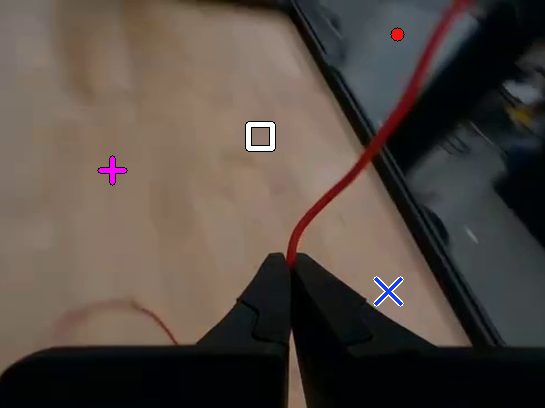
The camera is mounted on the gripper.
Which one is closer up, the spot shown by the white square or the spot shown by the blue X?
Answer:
The spot shown by the blue X.
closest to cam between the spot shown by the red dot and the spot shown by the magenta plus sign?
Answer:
The spot shown by the magenta plus sign.
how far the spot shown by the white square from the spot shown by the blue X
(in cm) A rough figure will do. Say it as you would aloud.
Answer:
Twenty-four centimetres.
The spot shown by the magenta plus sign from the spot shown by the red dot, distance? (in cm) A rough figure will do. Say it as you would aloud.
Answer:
Two hundred ninety-eight centimetres.
